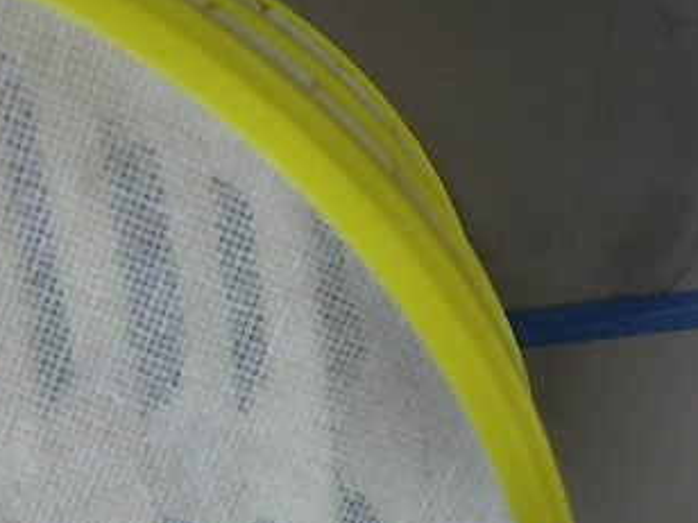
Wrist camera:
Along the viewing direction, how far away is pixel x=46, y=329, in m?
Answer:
About 0.154 metres.
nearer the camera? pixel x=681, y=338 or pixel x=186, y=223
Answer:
Pixel x=186, y=223.
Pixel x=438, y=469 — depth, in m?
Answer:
About 0.154 metres.
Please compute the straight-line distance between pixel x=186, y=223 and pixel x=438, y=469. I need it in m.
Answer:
About 0.051 metres.
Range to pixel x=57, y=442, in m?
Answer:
About 0.159 metres.
